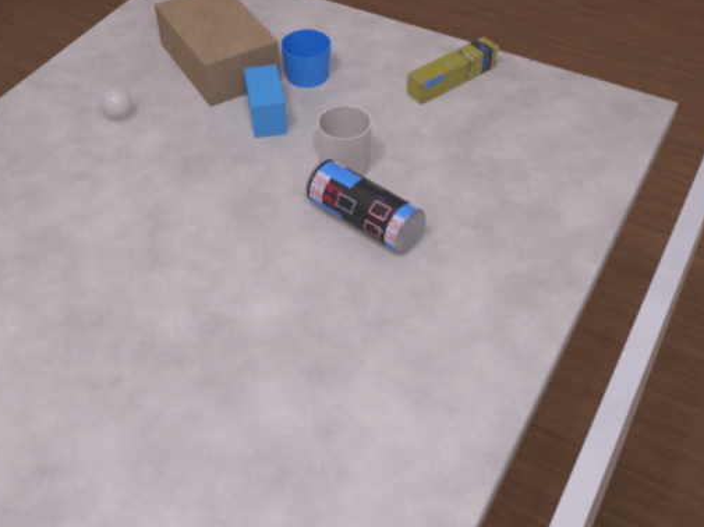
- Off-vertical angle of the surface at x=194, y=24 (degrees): 90
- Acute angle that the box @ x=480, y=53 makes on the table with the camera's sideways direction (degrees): 38
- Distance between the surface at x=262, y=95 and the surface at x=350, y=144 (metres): 0.15
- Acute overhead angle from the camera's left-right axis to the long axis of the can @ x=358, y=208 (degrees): 40
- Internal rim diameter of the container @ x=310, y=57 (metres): 0.06
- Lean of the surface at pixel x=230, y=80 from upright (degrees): 0
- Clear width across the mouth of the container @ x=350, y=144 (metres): 0.06
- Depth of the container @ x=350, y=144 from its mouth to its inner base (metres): 0.06
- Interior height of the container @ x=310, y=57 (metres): 0.05
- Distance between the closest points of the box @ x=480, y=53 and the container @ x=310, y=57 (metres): 0.11
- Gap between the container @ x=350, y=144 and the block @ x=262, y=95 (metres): 0.06
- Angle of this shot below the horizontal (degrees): 48
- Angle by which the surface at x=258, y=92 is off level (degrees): 0
